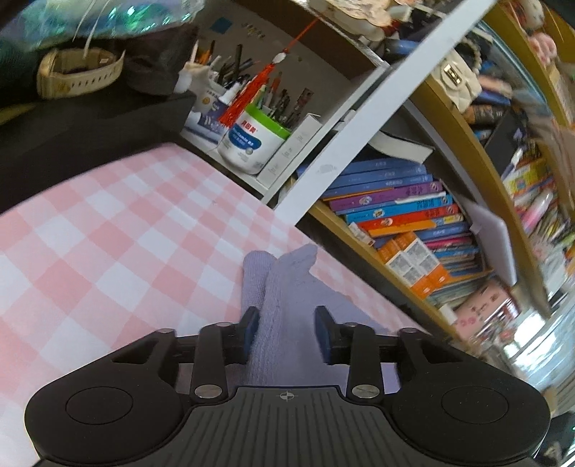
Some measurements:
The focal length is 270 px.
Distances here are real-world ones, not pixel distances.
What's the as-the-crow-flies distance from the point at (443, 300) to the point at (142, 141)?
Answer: It's about 69.3 centimeters.
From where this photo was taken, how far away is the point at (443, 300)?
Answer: Maybe 58.7 centimeters.
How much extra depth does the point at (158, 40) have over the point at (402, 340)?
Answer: Roughly 10.1 centimeters.
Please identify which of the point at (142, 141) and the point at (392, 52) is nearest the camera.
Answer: The point at (142, 141) is nearer the lens.
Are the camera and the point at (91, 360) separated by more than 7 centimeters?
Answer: yes
